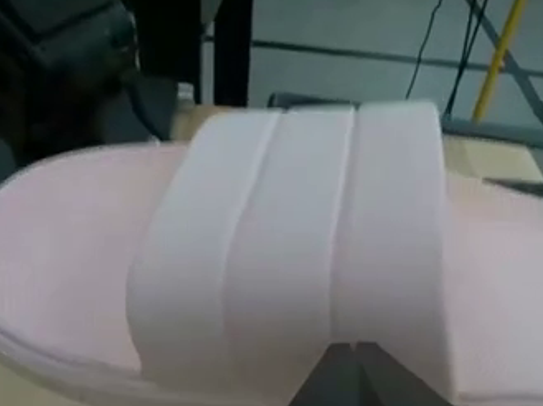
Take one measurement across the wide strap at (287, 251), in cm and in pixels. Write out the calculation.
Real size ≈ 6.9 cm
Edges: (139, 254), (443, 248)
Size in pixels = √((443 - 139)² + (254 - 248)²) = 304 px
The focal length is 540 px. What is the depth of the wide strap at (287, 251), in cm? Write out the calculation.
Depth = focal length · real size / size in pixels = 540 · 6.9 / 304 = 12.3 cm
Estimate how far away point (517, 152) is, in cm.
51.8
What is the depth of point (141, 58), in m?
0.621
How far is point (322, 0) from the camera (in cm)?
278.4
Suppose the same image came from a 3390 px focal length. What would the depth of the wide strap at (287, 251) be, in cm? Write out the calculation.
Depth = focal length · real size / size in pixels = 3390 · 6.9 / 304 = 76.9 cm
